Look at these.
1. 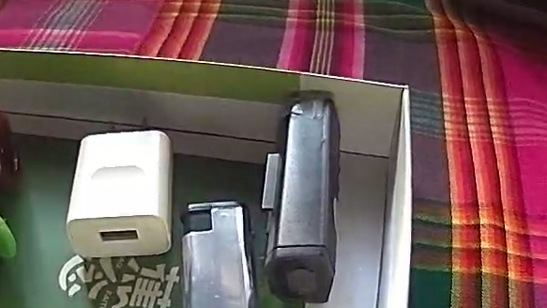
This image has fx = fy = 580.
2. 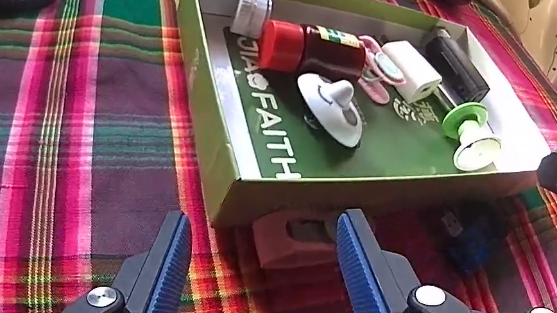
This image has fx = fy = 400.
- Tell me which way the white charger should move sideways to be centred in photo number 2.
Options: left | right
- left
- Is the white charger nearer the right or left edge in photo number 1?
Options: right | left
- left
